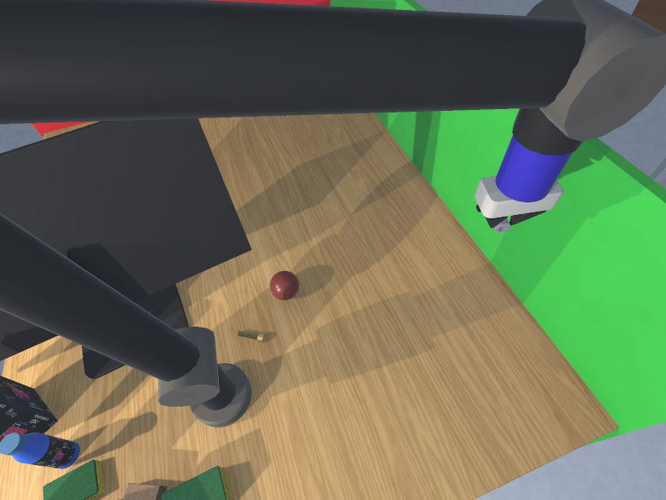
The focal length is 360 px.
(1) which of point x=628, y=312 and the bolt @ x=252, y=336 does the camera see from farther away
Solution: The bolt @ x=252, y=336
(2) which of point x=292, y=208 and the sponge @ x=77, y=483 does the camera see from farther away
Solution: Point x=292, y=208
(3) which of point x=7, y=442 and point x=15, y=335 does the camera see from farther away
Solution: Point x=15, y=335
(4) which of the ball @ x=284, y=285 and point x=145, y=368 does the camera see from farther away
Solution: The ball @ x=284, y=285
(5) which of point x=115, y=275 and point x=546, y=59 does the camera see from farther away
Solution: Point x=115, y=275
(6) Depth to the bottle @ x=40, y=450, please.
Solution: 59.1 centimetres
